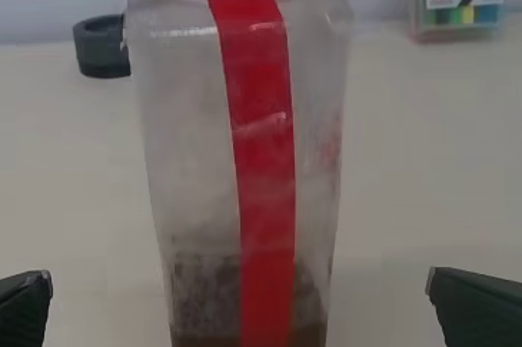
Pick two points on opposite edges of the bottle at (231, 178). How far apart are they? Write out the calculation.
Physical span ≈ 4.5 cm
Endpoints: (149, 178), (339, 178)
Span in the image = 339 − 149 = 190 px
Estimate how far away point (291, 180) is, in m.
0.128
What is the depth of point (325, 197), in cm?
13.4
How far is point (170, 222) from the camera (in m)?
0.134
